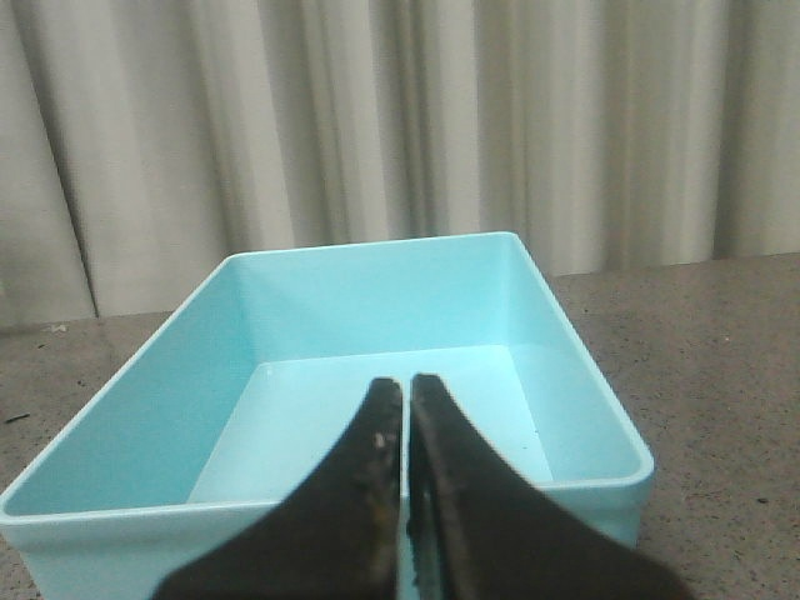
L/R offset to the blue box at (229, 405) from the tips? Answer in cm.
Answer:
The lateral move that lines the hand up with the blue box at (229, 405) is 12.3 cm left.
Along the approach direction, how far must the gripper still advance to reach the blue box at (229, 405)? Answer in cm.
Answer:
The blue box at (229, 405) lies ahead of the gripper tips, along the gripper axis, by 30.0 cm.
